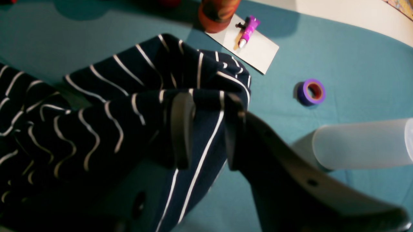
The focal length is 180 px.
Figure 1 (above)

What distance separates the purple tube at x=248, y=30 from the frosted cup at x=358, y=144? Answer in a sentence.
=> In the real scene, the purple tube at x=248, y=30 and the frosted cup at x=358, y=144 are separated by 266 mm, point to point.
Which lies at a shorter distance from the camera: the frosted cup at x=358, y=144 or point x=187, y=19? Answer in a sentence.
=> The nearer to the camera, of the frosted cup at x=358, y=144 and point x=187, y=19, is the frosted cup at x=358, y=144.
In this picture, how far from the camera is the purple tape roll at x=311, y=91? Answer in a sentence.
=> The distance from the camera to the purple tape roll at x=311, y=91 is 351 mm.
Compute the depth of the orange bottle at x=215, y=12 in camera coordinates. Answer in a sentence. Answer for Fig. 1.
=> Looking through the camera, the orange bottle at x=215, y=12 is about 285 mm away.
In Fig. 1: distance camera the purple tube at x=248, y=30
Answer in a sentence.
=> The purple tube at x=248, y=30 has a depth from the camera of 340 mm.
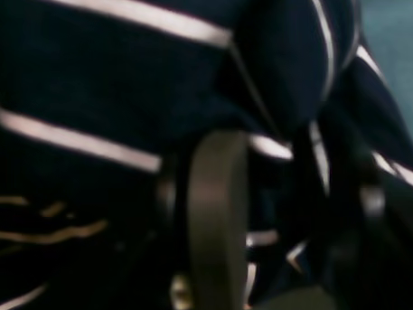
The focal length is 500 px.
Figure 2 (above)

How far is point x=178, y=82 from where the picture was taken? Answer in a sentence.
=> Seen from the camera, point x=178, y=82 lies at a depth of 103 mm.
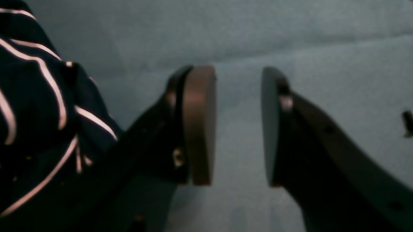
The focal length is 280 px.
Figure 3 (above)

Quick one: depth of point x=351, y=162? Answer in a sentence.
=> Point x=351, y=162 is at a depth of 62 mm.
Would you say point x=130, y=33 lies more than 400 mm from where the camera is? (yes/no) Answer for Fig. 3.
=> no
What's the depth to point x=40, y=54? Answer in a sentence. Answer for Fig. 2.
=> Point x=40, y=54 appears at a camera distance of 106 mm.
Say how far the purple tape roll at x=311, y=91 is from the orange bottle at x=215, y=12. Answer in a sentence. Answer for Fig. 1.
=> As the crow flies, the purple tape roll at x=311, y=91 to the orange bottle at x=215, y=12 is 236 mm.
